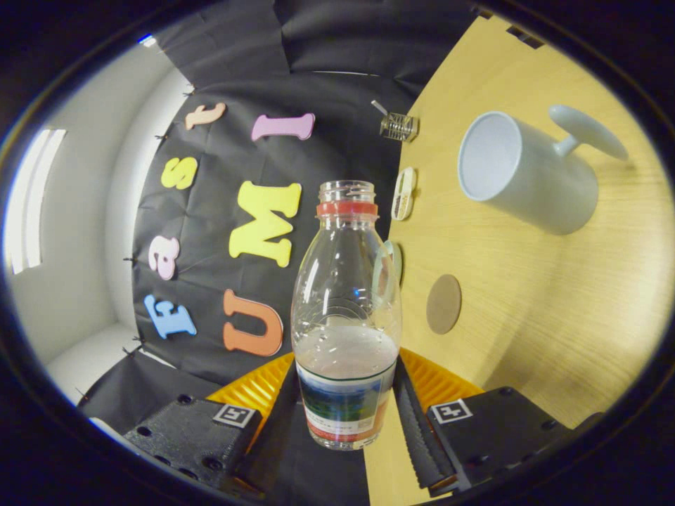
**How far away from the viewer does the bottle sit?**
9.6 cm

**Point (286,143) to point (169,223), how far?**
72.0 cm

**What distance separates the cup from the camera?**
9.5 cm

